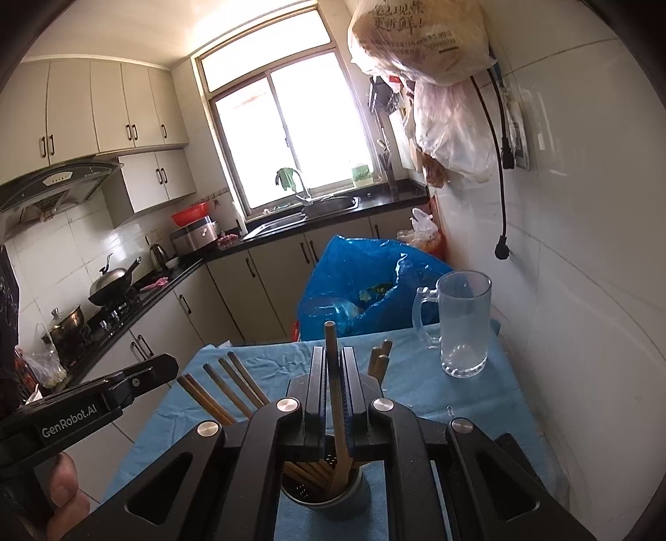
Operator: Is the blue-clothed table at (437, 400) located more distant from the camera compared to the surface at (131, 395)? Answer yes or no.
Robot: Yes.
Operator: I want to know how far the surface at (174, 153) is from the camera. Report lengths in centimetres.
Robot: 161.2 centimetres.
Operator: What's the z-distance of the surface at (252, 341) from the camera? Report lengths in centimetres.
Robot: 187.8 centimetres.
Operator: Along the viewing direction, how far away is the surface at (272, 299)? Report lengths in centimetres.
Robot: 165.2 centimetres.
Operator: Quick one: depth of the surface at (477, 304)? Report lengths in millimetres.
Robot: 286 millimetres.
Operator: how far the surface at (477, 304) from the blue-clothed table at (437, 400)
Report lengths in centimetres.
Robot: 15.3 centimetres.
